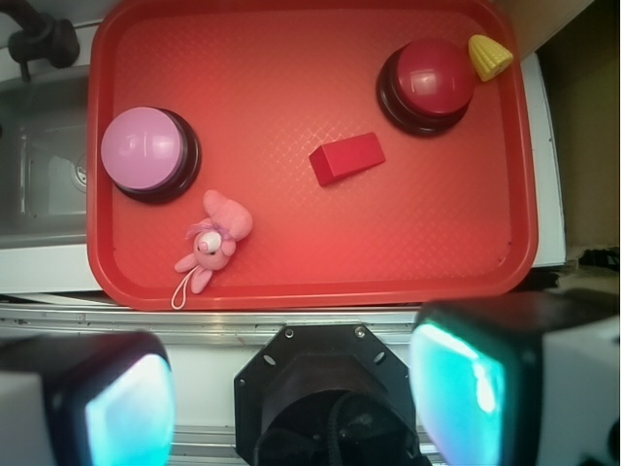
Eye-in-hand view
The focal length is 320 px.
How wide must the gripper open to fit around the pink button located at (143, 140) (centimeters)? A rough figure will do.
7 centimeters
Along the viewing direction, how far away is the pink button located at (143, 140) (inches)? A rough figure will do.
10 inches
